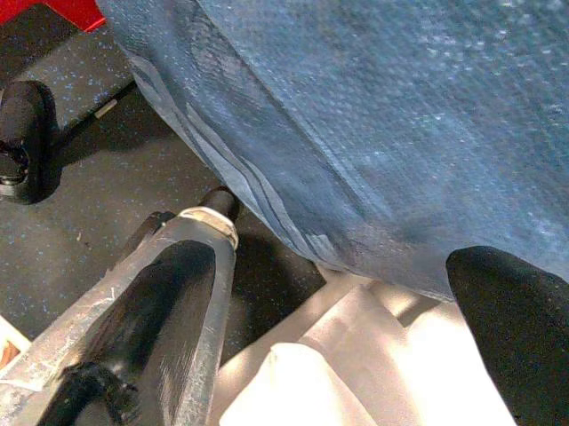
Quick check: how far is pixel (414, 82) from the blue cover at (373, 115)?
0.018 meters
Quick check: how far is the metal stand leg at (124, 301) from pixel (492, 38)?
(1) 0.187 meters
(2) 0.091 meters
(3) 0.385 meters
(2) 0.091 meters
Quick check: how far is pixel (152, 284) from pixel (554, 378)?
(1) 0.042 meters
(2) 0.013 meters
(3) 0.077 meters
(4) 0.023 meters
(3) 0.077 meters
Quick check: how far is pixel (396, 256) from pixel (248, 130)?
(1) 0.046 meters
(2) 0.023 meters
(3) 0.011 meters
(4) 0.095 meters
(4) 0.095 meters
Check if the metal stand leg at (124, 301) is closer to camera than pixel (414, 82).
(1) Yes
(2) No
(1) Yes
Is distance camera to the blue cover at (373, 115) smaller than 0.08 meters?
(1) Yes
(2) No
(2) No
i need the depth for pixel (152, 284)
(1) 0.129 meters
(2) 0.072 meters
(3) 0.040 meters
(2) 0.072 meters
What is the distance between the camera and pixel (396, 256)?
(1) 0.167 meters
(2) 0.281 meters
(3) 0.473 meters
(1) 0.167 meters
